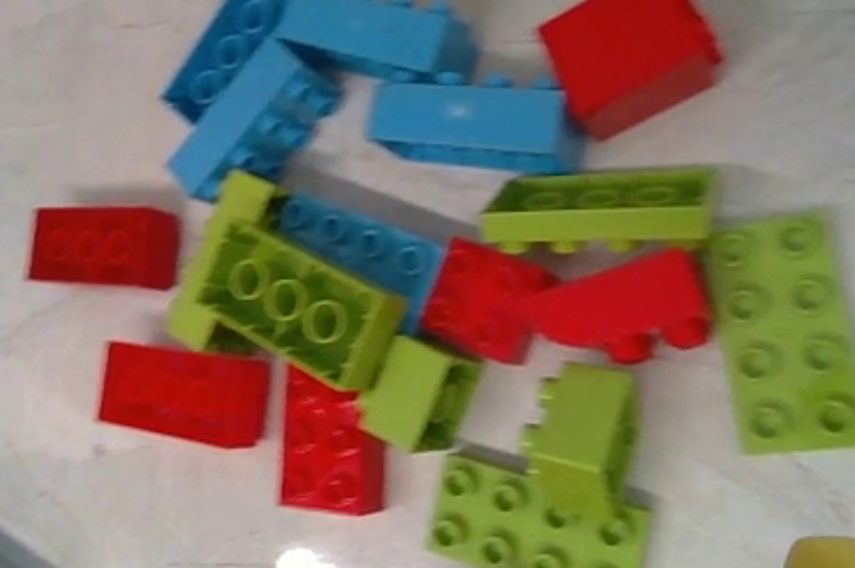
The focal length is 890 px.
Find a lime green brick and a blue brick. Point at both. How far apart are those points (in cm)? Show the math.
Lime green brick: at (783, 321), depth ≈ 24.0 cm
Blue brick: at (267, 111), depth ≈ 31.6 cm
Gap in the image plane ≈ 16.1 cm
Depth gap = 31.6 − 24.0 = 7.6 cm
Straight-line distance = √(gap in the image plane² + depth gap²) = √(16.1² + 7.6²) = 17.8 cm
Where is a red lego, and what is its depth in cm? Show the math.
Position in the image: (632, 50)
Edge pixels: (563, 84), (700, 15)
Size in the image = √((700 − 563)² + (84 − 15)²) = 153 px
Physical size ≈ 4.1 cm
Distance from the camera = focal length × physical size / size in the image = 890 × 4.1 / 153 = 23.8 cm
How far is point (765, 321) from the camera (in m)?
0.242
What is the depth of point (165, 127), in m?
0.377
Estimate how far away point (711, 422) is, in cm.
25.4
